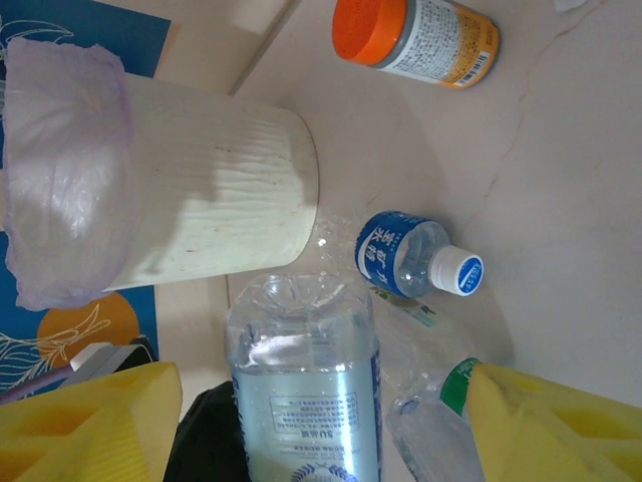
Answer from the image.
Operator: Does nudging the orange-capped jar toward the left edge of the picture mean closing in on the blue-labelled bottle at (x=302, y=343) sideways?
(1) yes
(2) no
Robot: (1)
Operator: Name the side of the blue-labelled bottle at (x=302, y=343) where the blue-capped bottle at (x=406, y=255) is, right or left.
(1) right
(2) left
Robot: (1)
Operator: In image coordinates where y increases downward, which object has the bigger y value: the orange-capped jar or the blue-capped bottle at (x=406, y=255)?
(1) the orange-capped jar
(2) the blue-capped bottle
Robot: (2)
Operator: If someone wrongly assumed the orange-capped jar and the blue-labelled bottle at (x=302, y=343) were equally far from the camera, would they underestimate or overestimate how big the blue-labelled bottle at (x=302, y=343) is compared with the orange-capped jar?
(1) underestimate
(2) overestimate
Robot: (2)
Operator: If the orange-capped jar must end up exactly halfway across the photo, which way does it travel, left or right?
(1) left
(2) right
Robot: (1)
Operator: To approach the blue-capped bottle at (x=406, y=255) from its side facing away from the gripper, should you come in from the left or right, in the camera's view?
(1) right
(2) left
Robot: (1)
